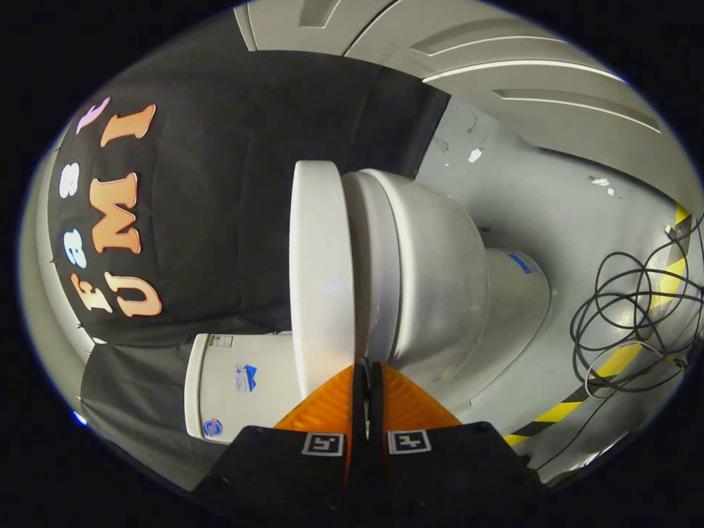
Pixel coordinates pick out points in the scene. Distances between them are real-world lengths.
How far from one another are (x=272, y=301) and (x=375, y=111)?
1.164 m

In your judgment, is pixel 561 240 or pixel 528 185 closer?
pixel 561 240

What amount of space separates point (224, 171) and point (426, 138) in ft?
2.558

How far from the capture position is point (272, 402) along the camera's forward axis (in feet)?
1.443

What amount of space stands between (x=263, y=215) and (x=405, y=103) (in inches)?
30.30

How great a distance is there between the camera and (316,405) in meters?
0.093

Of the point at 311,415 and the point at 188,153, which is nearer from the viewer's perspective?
the point at 311,415

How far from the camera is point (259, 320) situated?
131.1 centimetres

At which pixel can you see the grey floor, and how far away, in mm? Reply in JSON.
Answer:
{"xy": [537, 198], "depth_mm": 346}

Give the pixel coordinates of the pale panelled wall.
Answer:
(478, 51)

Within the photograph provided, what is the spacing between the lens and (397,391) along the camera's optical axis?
103mm

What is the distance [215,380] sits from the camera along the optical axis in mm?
442

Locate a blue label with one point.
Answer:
(519, 261)

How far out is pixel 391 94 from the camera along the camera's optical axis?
2.244 feet

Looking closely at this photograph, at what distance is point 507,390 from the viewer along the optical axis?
35.0 cm

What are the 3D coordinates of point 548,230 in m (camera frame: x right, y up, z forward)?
(0.355, 0.076, 0.325)

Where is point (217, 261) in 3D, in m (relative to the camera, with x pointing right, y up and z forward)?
(-0.625, 0.020, 0.993)

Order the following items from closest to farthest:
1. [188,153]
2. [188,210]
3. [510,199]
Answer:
[510,199], [188,153], [188,210]

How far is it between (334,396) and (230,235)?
39.59 inches

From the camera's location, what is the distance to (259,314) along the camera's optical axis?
4.268 feet
